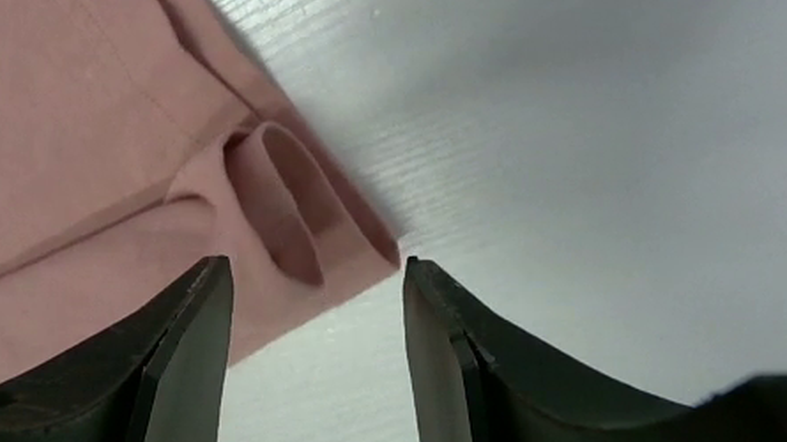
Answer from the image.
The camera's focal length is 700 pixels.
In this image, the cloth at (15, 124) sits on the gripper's left.
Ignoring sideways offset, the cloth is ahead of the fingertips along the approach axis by 7 centimeters.
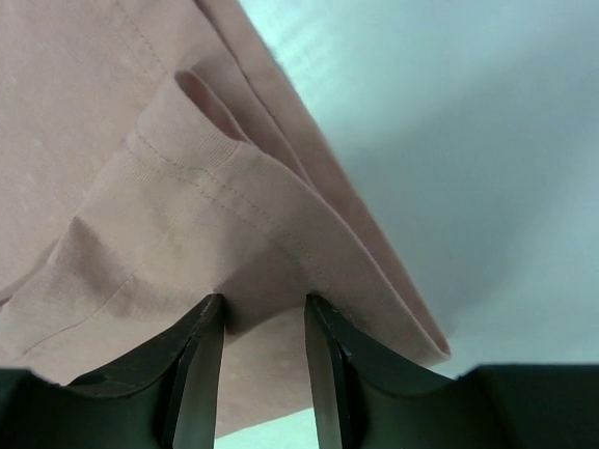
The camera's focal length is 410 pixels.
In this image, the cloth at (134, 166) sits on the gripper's left.
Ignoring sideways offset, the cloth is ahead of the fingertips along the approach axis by 3 centimeters.
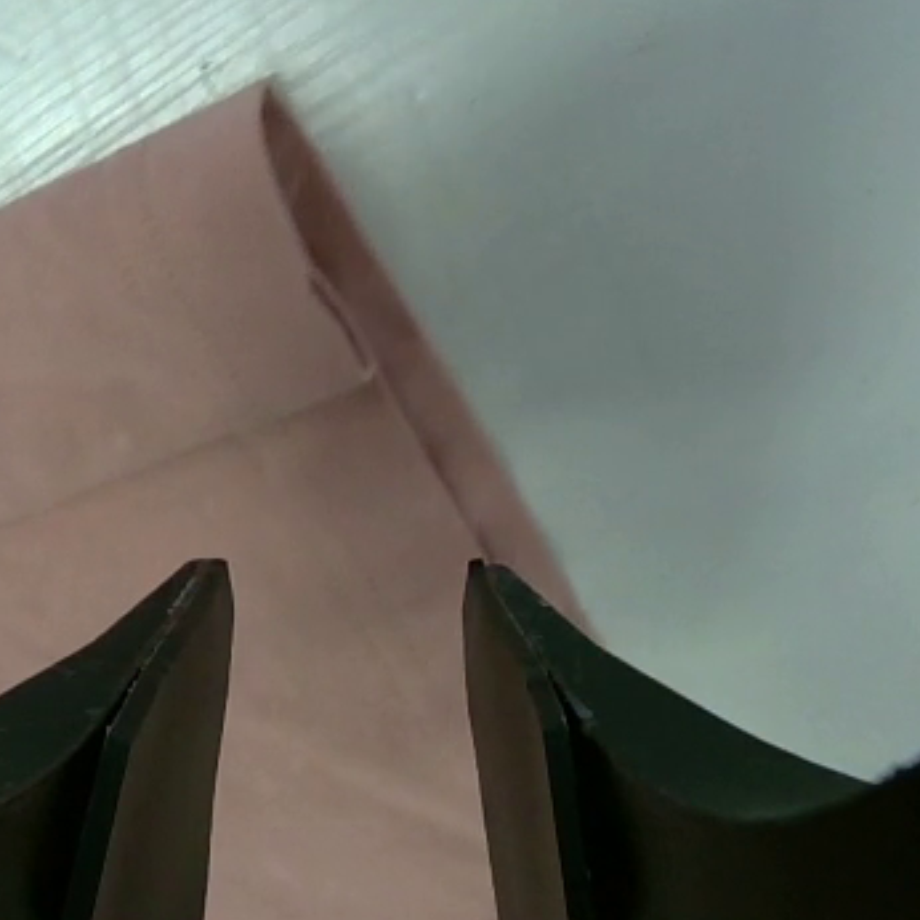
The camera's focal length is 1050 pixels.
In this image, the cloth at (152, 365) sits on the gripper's left.
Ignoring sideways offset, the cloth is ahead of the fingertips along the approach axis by 4 centimeters.
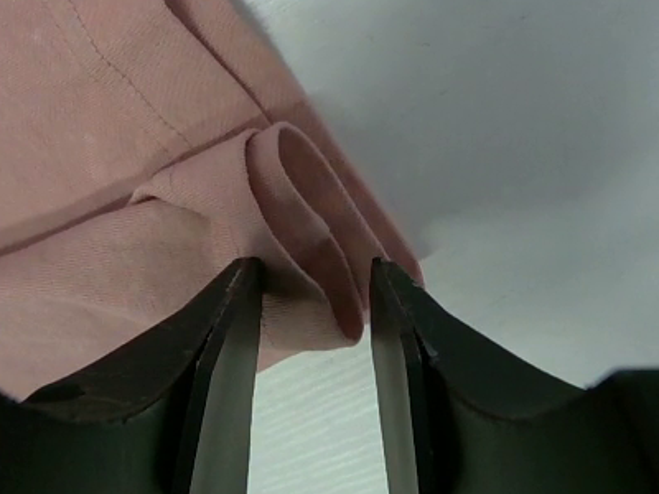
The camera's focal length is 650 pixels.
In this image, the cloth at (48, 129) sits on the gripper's left.
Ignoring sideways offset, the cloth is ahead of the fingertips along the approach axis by 3 centimeters.
